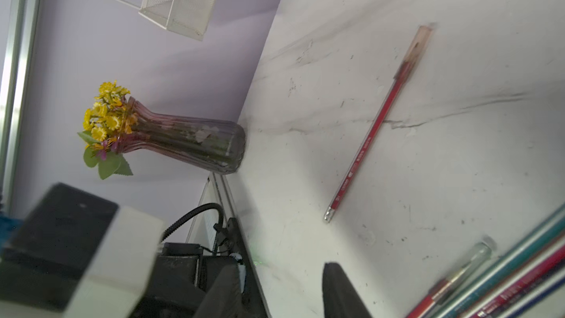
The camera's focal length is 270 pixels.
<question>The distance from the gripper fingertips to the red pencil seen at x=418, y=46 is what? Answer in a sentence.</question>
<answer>Measured from the fingertips, the red pencil seen at x=418, y=46 is 21.7 cm away.</answer>
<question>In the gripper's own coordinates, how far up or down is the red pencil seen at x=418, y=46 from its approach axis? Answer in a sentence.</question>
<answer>For the arm to point straight at the red pencil seen at x=418, y=46, its up/down shift in gripper coordinates is 4.3 cm up.</answer>
